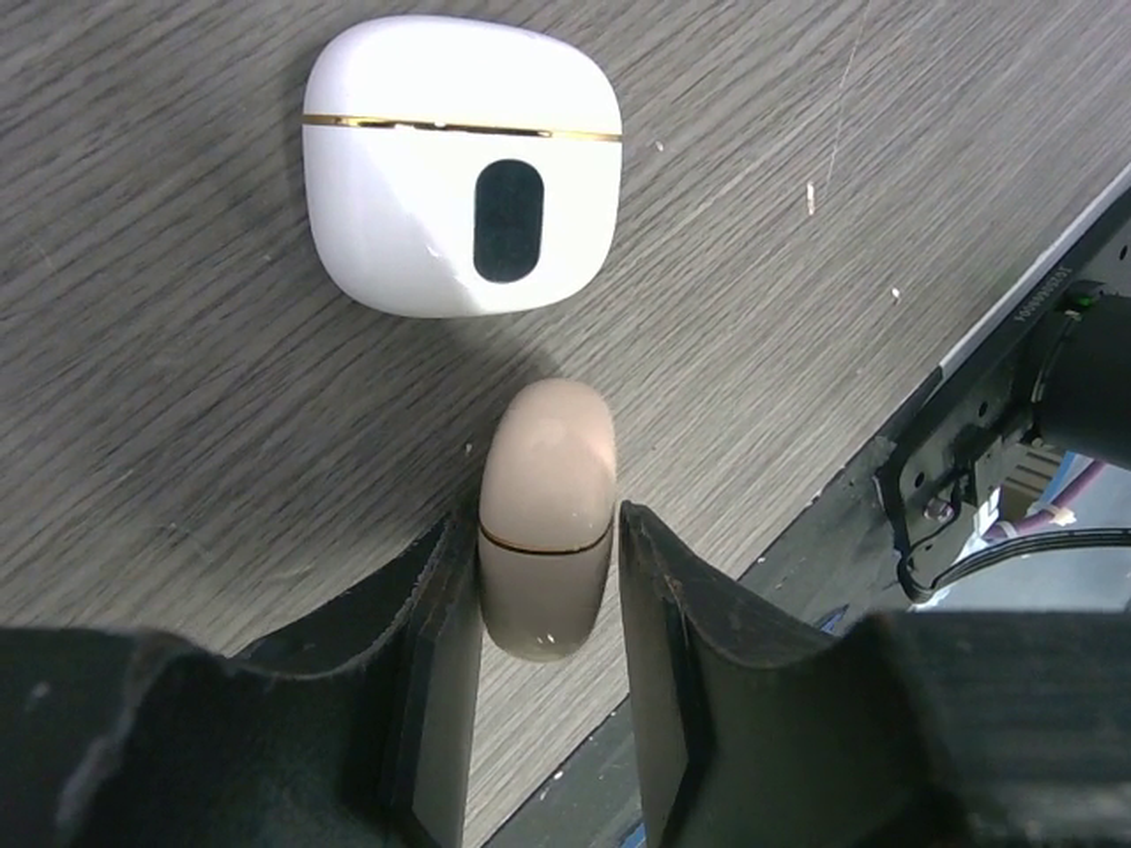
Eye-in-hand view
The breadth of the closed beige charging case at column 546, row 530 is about 2.3 cm.
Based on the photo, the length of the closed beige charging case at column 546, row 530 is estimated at 5.0 cm.
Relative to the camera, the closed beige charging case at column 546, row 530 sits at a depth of 11.2 cm.
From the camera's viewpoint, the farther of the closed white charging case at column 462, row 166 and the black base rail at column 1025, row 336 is the black base rail.
